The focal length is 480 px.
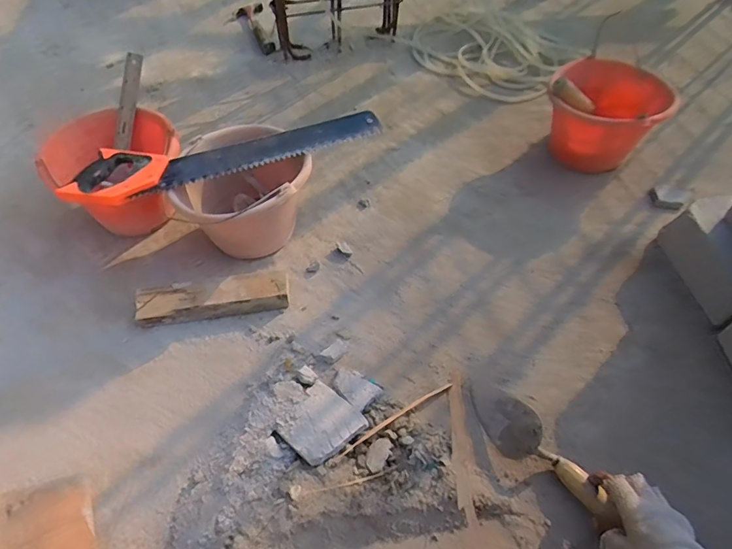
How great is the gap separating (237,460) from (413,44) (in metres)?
1.229

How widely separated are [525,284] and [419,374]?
0.289 m

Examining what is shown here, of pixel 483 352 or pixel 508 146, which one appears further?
pixel 508 146

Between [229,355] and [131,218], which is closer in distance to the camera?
[229,355]

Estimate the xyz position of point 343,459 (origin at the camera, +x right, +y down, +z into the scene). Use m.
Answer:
(-0.033, 0.267, 0.689)

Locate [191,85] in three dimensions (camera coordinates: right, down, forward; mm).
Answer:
(-483, -522, 1316)

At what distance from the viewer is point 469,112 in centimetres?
117.3

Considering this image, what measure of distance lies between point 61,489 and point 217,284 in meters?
0.401

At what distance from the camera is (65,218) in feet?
3.346

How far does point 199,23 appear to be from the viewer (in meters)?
1.527

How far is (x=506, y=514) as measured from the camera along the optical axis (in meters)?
0.660

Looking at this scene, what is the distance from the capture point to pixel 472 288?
90.9cm

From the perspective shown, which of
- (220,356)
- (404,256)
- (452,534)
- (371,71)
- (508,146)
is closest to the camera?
(452,534)

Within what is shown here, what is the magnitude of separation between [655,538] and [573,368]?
300 mm

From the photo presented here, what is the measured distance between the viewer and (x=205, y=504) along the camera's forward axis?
643 millimetres

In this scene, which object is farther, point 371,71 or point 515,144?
point 371,71

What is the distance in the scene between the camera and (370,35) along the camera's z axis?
1.404 m

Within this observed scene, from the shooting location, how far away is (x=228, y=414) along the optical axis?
0.742m

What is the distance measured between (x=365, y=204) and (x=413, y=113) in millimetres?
340

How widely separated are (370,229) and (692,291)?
2.022 feet

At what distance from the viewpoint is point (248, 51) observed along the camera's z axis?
1405 millimetres

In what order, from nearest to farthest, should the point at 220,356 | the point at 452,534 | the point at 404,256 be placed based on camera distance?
the point at 452,534, the point at 220,356, the point at 404,256

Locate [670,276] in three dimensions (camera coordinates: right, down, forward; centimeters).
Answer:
(58.1, 0.4, 90.9)
